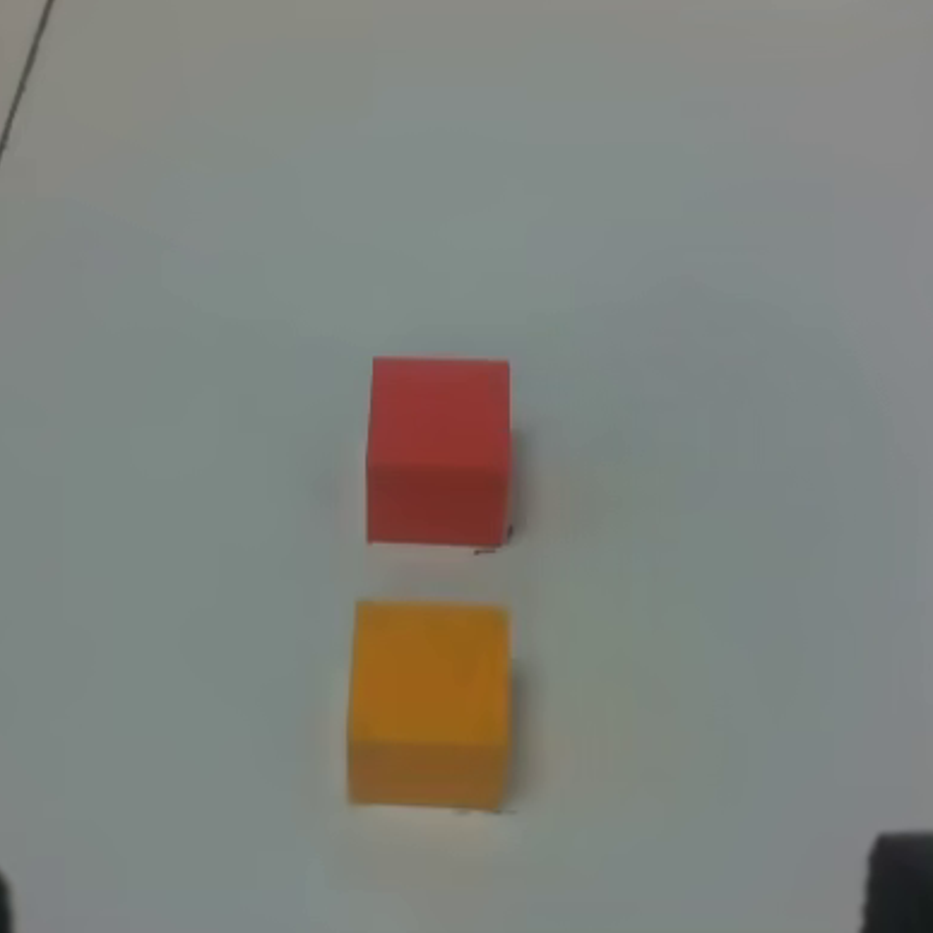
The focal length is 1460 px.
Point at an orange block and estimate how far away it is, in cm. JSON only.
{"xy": [429, 722], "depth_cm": 36.5}
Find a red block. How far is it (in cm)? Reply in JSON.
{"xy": [438, 422], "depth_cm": 41.8}
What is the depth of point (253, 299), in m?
0.501
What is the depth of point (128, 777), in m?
0.400
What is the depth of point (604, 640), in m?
0.425
